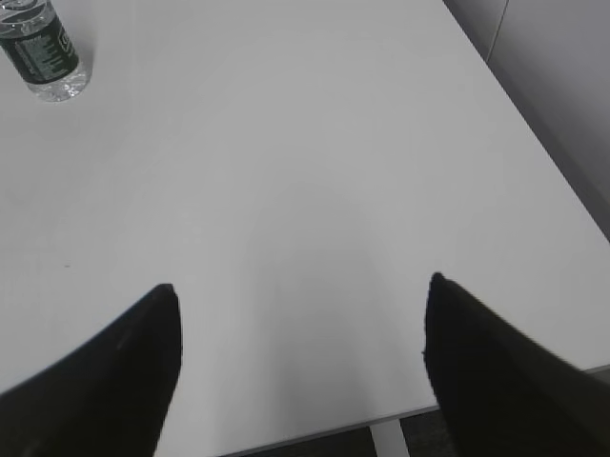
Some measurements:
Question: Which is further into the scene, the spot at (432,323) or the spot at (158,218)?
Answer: the spot at (158,218)

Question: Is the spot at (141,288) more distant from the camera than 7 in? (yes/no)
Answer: yes

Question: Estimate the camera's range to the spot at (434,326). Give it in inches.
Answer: ~4.4 in

